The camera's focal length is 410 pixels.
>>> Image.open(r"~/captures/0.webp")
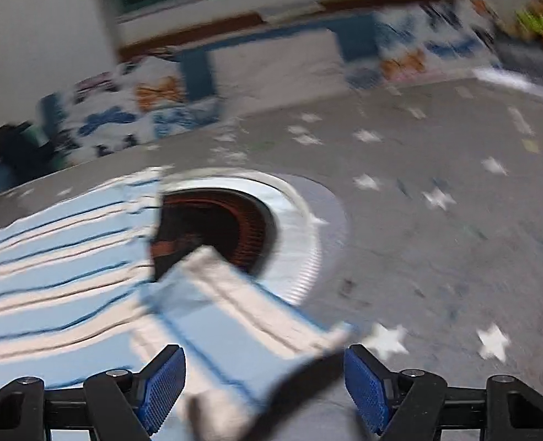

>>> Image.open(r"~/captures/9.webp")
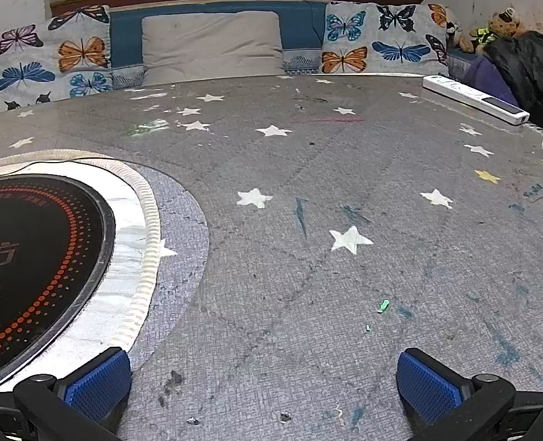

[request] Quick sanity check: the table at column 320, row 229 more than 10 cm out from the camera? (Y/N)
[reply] Y
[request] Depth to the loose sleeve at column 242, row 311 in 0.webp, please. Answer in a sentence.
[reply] From the lens, the loose sleeve at column 242, row 311 in 0.webp is about 23.4 cm away.
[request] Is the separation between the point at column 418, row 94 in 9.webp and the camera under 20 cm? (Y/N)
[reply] N
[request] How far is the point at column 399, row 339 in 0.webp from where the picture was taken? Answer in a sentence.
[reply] The camera sees the point at column 399, row 339 in 0.webp at a depth of 19.8 cm.
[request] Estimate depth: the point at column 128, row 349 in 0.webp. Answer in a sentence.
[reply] From the lens, the point at column 128, row 349 in 0.webp is about 22.5 cm away.
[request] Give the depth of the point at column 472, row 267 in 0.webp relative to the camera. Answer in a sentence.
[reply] In camera coordinates, the point at column 472, row 267 in 0.webp has a depth of 22.9 cm.
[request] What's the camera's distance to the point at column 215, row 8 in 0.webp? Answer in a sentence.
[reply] Seen from the camera, the point at column 215, row 8 in 0.webp lies at a depth of 223.6 cm.
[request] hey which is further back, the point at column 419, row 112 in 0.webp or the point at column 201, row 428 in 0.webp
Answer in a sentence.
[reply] Of the point at column 419, row 112 in 0.webp and the point at column 201, row 428 in 0.webp, the one with the larger depth is the point at column 419, row 112 in 0.webp.
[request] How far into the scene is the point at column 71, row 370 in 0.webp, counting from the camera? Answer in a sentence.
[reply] The camera sees the point at column 71, row 370 in 0.webp at a depth of 21.8 cm.
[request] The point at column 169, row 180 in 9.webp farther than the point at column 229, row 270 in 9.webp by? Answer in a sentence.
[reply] The front-to-back separation from the point at column 229, row 270 in 9.webp back to the point at column 169, row 180 in 9.webp is 8.1 cm.
